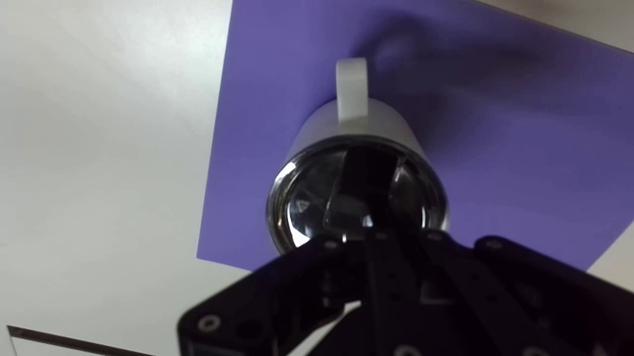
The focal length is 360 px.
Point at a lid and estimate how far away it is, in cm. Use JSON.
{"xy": [355, 173], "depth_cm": 16.7}
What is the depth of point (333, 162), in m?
0.17
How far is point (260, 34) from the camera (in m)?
0.23
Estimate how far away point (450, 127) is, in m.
0.26
